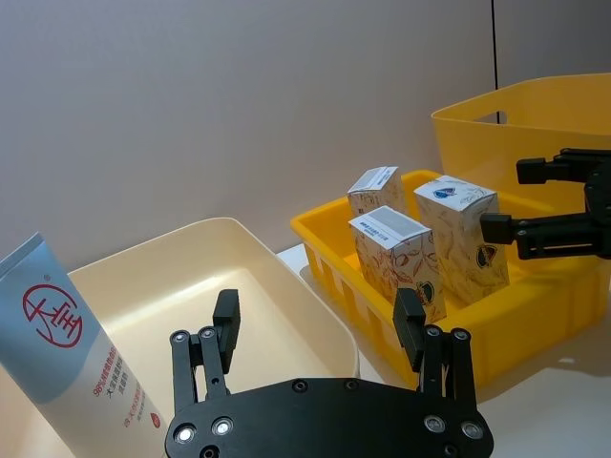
Which is the more distant of the point at [355, 175] and the point at [44, 426]? point at [355, 175]
Distance of the point at [553, 378] from the lens, in m? 0.249
I want to know how far the point at [31, 250] is from the point at [553, 378]. (in m) 0.332
How much farther into the scene does the point at [260, 242] lie than the point at [31, 250], in m? 0.159
Does the point at [99, 176] or the point at [348, 293] sit farther from the camera? point at [99, 176]
Quick check: how far is the point at [260, 242] from the point at [355, 175], in m? 0.219
